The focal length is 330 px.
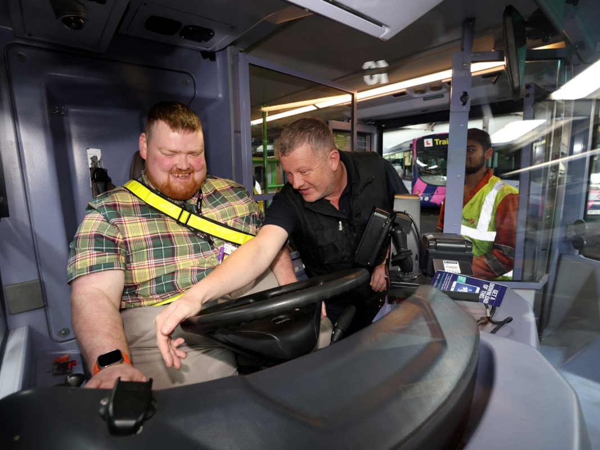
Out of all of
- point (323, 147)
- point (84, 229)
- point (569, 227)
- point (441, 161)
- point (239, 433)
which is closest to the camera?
point (239, 433)

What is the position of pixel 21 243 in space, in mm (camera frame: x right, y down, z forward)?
(-1653, 111, 1914)

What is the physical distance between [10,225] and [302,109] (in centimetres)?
441

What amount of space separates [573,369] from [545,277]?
0.85m

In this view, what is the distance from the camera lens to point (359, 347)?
0.72 meters

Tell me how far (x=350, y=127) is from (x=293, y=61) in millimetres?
1002

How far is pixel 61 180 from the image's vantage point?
205cm

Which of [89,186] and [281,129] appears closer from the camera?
[89,186]

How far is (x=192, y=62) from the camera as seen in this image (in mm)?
2520

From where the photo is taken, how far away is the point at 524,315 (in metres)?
1.22

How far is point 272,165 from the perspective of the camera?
4169 mm

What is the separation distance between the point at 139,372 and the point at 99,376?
10 cm

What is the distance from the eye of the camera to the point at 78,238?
4.62 feet

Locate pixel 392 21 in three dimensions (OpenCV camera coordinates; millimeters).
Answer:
(471, -1044, 1729)

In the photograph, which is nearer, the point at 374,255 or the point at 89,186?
the point at 374,255

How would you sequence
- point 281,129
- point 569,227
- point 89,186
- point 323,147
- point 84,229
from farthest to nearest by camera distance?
point 281,129 → point 569,227 → point 89,186 → point 323,147 → point 84,229

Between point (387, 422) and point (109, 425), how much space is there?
0.41m

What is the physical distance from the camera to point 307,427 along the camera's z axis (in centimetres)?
52

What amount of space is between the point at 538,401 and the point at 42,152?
8.11 ft

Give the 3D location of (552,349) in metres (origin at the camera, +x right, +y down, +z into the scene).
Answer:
(1.86, 0.92, 2.53)

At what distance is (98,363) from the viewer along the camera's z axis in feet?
3.52

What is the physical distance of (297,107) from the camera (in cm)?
544

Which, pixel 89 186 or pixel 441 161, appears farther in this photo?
pixel 441 161
